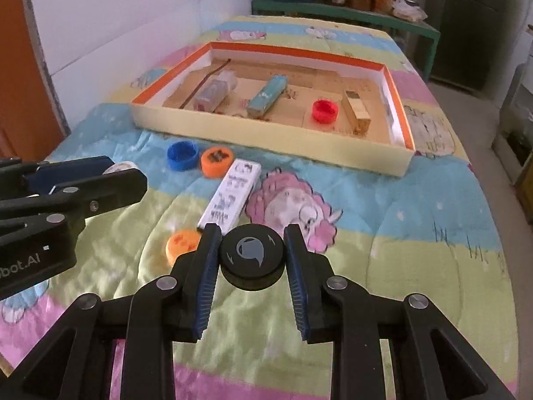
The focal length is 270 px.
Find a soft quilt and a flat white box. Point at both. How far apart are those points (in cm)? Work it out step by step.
Soft quilt: pixel (390, 234), depth ≈ 18.8 cm
Flat white box: pixel (230, 197), depth ≈ 20.5 cm
Offset in the image plane ≈ 12.9 cm
Depth offset = 20.5 - 18.8 = 1.7 cm
Total distance = √(offset in the image plane² + depth offset²) = √(12.9² + 1.7²) = 13.0 cm
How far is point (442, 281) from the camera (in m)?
0.151
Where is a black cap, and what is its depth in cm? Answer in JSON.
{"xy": [251, 255], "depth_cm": 10.8}
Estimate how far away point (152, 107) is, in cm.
26.4
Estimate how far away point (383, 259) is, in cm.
17.1
